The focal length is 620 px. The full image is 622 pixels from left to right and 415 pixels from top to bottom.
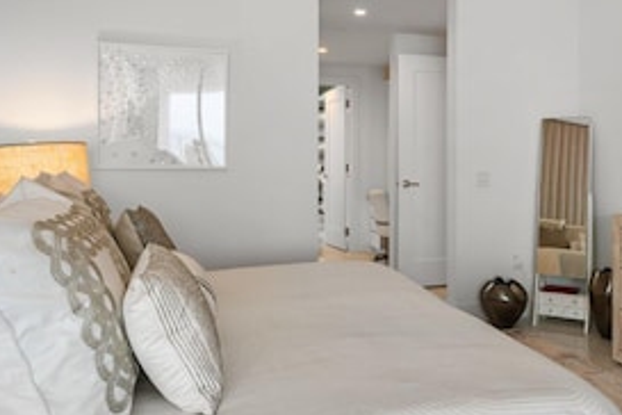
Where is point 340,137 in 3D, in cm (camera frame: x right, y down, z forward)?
(45, -92, 811)

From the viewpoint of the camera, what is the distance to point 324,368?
1494mm

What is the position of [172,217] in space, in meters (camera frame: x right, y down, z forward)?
(-0.78, 0.05, 3.88)

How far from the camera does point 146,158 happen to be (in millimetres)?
3808

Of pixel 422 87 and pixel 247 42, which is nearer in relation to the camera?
pixel 247 42

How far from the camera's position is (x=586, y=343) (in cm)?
372

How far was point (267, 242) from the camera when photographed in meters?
3.98

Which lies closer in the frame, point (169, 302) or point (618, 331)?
point (169, 302)

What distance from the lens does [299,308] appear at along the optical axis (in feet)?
6.90

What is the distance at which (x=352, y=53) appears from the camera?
684cm

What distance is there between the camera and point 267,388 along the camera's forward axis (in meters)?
1.40

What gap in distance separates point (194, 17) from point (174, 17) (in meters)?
0.11

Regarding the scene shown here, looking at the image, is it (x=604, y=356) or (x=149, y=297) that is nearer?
(x=149, y=297)

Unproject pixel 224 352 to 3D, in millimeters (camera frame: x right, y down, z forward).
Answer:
(-208, 375, 1711)

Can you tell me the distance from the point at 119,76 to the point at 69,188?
1526 millimetres

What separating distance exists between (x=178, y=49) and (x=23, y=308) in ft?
9.23

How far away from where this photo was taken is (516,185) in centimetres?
433

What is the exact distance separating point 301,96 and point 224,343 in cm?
240

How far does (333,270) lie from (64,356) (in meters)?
1.60

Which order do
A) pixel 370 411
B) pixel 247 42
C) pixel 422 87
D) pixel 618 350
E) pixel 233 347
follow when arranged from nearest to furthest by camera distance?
pixel 370 411 → pixel 233 347 → pixel 618 350 → pixel 247 42 → pixel 422 87

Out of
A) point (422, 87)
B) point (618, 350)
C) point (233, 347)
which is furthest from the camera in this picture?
point (422, 87)

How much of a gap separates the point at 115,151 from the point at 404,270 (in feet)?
9.74

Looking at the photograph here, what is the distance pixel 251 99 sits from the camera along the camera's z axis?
12.8 ft
